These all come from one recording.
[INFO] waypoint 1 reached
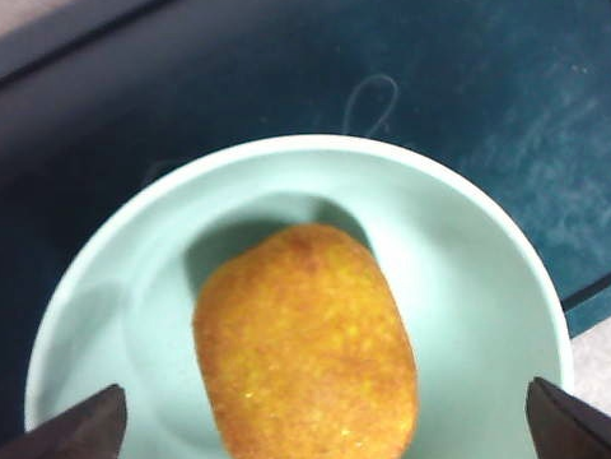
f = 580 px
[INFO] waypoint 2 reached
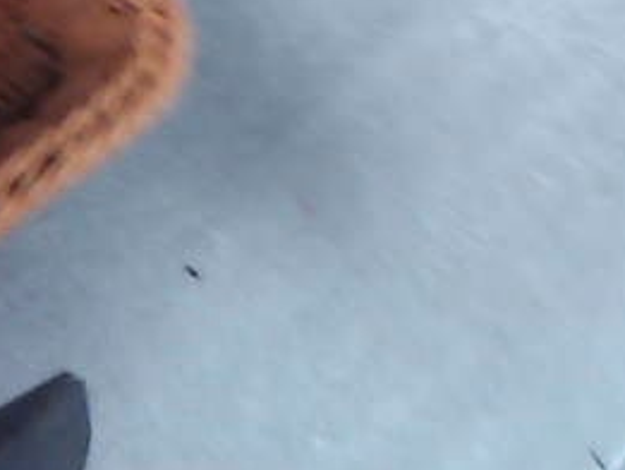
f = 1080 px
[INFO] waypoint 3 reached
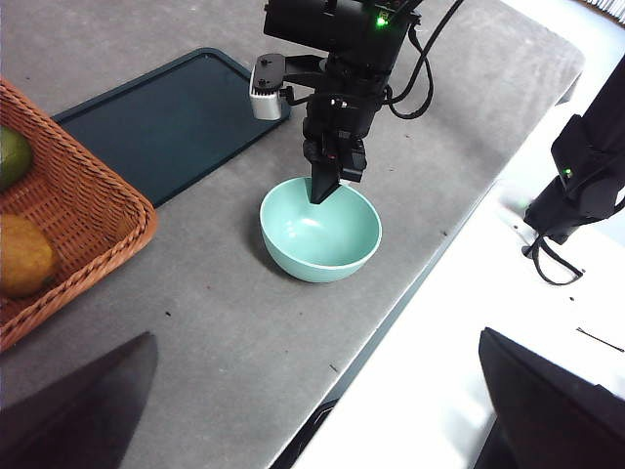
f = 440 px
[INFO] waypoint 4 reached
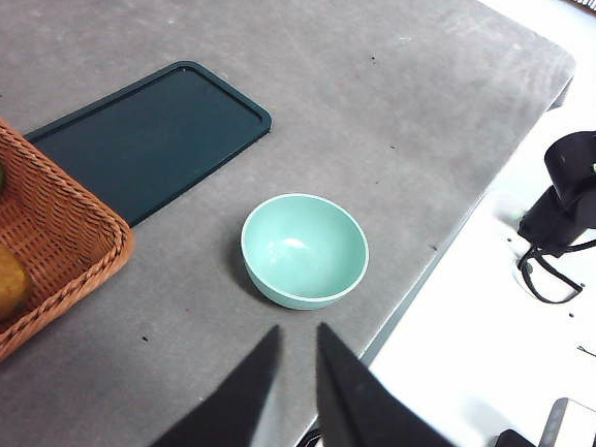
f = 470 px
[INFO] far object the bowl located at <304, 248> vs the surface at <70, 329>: the bowl located at <304, 248>
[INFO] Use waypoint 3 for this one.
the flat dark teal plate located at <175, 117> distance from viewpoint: 53.5 cm
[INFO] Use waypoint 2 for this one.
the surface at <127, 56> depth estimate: 32.5 cm
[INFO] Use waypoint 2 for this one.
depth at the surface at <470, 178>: 39.5 cm
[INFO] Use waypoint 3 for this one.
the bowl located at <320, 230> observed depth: 48.3 cm
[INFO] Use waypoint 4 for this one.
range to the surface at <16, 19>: 63.1 cm
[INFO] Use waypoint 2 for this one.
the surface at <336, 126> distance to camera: 39.2 cm
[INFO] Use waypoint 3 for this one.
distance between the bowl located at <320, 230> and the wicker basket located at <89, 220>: 22.8 cm
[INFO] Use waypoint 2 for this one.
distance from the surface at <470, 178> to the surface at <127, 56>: 13.4 cm
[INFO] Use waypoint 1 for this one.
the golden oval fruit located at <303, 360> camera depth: 14.0 cm
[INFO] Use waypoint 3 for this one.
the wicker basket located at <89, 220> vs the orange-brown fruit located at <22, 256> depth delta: 7.4 cm
